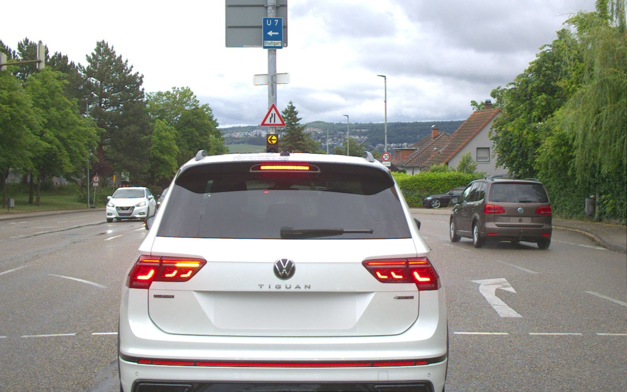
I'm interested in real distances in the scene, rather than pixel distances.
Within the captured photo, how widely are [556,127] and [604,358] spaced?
34.0 m

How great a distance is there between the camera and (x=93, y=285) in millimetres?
16604

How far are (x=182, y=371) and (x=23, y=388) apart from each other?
10.1 ft

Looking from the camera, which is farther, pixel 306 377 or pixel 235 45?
pixel 235 45

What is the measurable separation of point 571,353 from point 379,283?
4946mm

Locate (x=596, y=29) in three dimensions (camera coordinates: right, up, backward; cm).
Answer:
(1028, 584, -4037)

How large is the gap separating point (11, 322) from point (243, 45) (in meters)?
24.7

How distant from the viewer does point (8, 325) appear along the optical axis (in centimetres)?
1178

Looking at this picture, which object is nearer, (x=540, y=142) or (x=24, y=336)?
(x=24, y=336)

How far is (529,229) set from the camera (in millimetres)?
24537

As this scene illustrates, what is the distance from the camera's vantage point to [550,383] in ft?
27.9

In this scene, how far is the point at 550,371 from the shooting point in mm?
9158

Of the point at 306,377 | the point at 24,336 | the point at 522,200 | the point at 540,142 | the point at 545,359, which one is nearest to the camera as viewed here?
the point at 306,377

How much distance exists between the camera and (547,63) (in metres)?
48.1

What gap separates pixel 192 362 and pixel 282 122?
30.3m

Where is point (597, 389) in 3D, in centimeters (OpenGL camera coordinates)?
(211, -145, -828)

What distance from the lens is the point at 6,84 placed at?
61.1 meters

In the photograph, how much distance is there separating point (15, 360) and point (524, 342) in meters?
4.66

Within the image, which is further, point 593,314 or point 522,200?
point 522,200

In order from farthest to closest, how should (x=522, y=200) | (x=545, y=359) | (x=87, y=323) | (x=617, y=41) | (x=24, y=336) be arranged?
(x=617, y=41) → (x=522, y=200) → (x=87, y=323) → (x=24, y=336) → (x=545, y=359)

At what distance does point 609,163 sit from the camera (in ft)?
129

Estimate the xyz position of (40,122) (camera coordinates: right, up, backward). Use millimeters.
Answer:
(-15914, 4051, -65708)

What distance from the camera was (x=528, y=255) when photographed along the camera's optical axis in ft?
76.4
